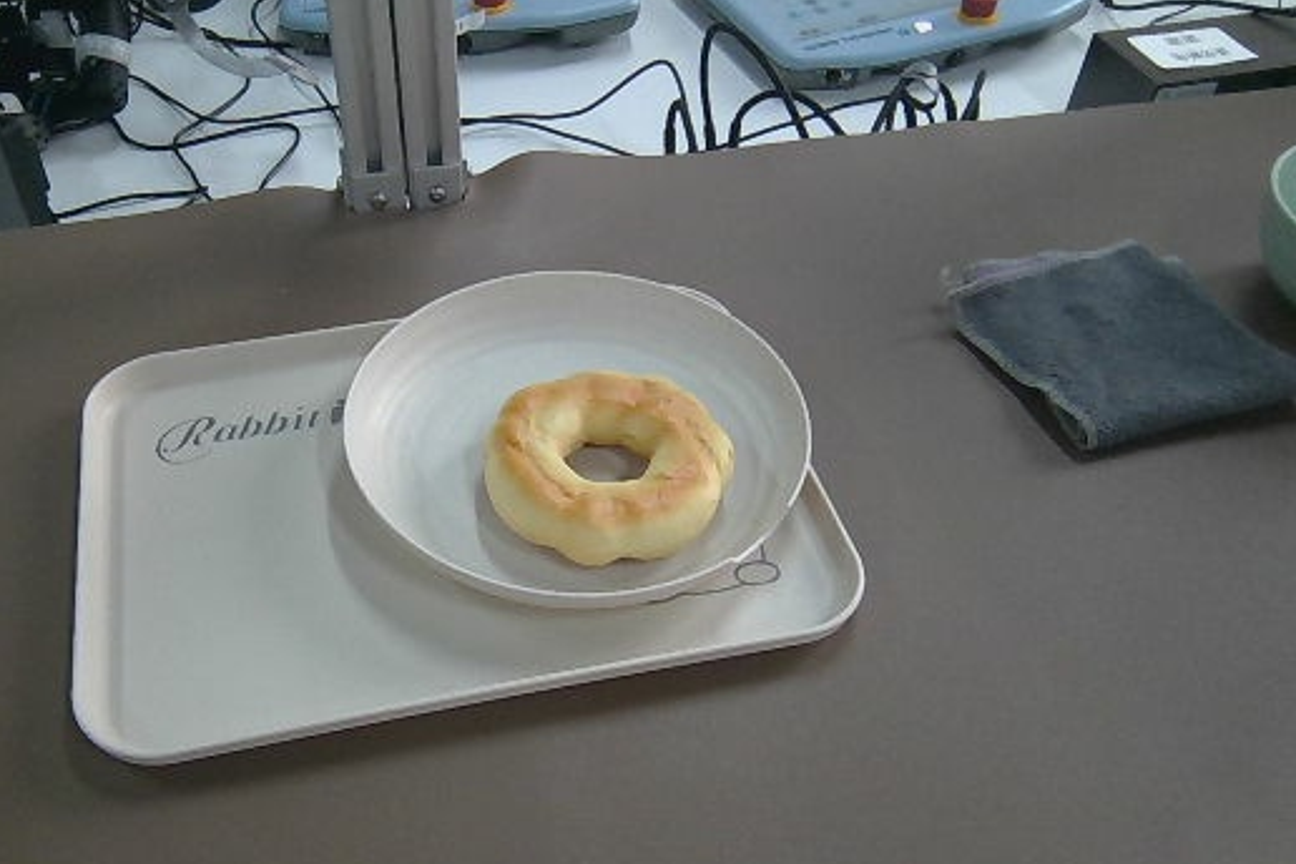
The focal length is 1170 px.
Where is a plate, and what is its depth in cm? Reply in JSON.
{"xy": [430, 388], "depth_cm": 53.7}
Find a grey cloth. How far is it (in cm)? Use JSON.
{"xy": [1113, 332], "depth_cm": 56.5}
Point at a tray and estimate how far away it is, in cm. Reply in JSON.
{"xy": [252, 609], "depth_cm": 46.4}
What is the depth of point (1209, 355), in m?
0.552
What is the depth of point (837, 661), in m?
0.450
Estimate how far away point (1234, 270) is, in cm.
61.2
